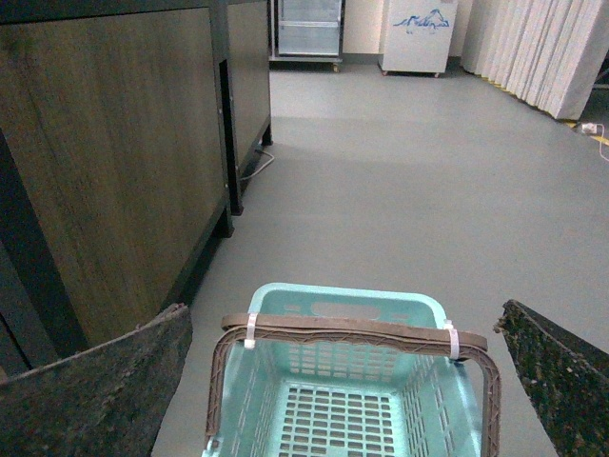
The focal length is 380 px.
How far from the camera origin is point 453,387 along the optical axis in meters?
0.449

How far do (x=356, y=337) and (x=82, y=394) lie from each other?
32.8cm

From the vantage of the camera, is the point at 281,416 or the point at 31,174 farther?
the point at 281,416

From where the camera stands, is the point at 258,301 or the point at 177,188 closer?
the point at 258,301

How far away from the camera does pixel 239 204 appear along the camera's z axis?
1.165m

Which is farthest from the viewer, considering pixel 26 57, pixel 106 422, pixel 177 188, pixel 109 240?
pixel 177 188

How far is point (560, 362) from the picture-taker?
0.266 ft

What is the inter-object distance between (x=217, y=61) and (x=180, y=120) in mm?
306

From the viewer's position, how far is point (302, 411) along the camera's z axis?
61.9 cm

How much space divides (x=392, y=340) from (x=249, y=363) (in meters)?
0.206

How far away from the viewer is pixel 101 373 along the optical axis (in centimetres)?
7.1

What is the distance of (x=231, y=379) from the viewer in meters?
0.421

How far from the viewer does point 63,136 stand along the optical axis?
415mm

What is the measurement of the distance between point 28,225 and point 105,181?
140 mm

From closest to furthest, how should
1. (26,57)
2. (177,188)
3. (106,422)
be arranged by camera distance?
(106,422), (26,57), (177,188)

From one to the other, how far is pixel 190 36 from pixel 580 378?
34.08 inches

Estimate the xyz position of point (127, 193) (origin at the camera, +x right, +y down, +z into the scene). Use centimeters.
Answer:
(-25.8, -5.9, 55.4)

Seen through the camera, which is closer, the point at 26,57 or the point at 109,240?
the point at 26,57

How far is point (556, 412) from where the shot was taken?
0.272 ft

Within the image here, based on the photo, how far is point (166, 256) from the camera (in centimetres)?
70.3

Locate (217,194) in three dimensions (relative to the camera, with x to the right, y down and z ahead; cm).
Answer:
(-23.4, -10.6, 102.8)

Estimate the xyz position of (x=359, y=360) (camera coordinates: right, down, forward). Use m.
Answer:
(0.091, 0.208, 0.623)

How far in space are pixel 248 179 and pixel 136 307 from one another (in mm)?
883
